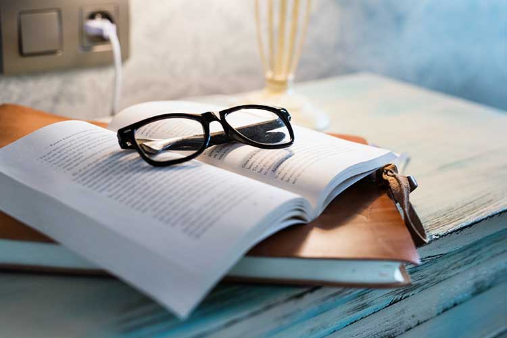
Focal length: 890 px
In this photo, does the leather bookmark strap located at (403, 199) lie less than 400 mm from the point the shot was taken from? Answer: no
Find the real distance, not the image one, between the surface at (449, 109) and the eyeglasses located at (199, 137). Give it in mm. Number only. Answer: 447
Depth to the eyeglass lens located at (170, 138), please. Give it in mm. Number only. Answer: 685
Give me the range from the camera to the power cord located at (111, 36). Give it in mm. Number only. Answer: 966
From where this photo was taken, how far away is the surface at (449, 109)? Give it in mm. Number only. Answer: 1051
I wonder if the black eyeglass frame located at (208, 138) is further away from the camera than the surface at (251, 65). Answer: no
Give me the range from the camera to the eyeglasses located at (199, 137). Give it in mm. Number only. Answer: 699
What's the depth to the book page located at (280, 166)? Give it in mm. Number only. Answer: 677
